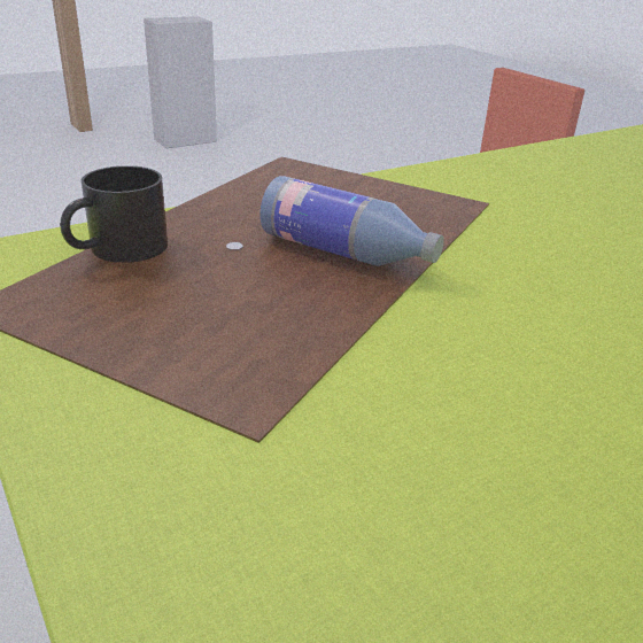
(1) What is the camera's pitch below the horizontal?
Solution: 32°
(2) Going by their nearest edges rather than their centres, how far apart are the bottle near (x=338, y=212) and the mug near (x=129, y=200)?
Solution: 10cm
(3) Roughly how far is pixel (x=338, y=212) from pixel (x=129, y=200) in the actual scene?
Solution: 22cm
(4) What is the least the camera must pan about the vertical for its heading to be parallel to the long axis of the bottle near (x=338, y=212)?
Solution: 61°
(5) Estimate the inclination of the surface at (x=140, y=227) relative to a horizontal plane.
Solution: 90°
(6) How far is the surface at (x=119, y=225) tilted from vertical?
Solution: 0°
